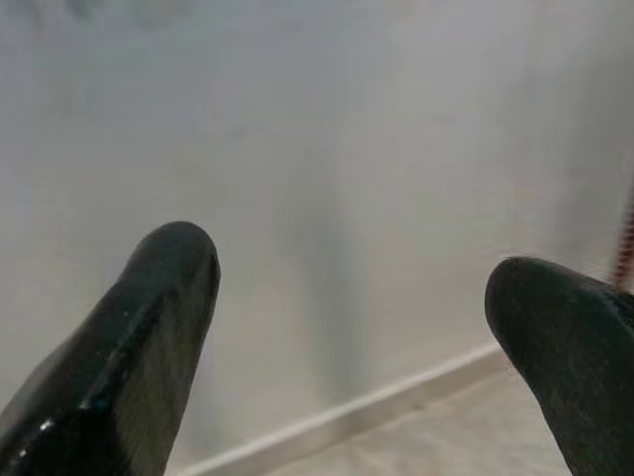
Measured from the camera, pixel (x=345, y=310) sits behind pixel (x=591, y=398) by 30 inches.
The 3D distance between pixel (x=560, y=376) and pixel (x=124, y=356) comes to 3 inches.
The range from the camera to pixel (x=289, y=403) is 34 inches.
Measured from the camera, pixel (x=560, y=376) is 3 inches away.
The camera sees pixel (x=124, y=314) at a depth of 3 inches.
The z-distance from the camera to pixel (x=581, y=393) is 3 inches.
